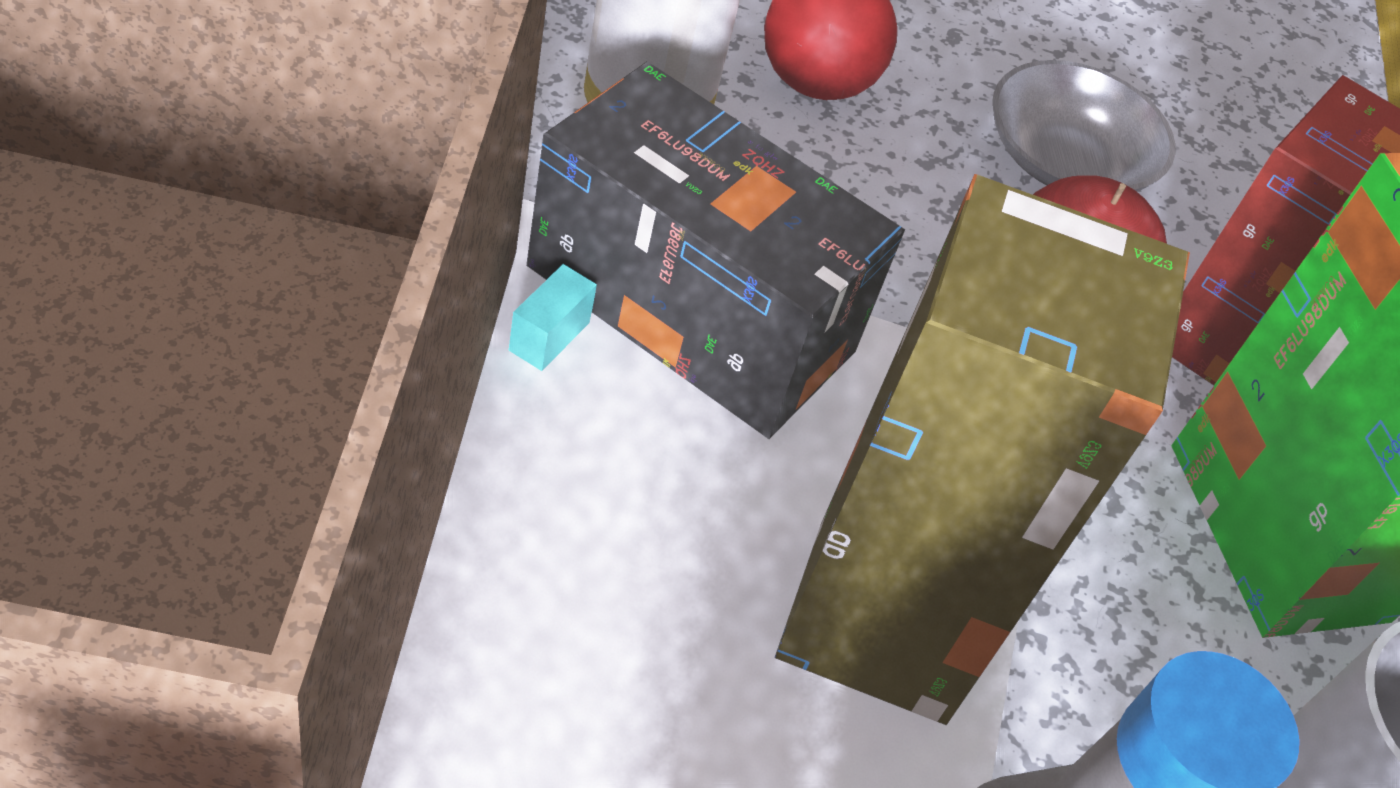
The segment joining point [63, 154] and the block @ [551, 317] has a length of 218 mm.
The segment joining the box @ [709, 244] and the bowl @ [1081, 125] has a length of 290 mm.
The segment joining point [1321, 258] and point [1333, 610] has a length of 141 mm.
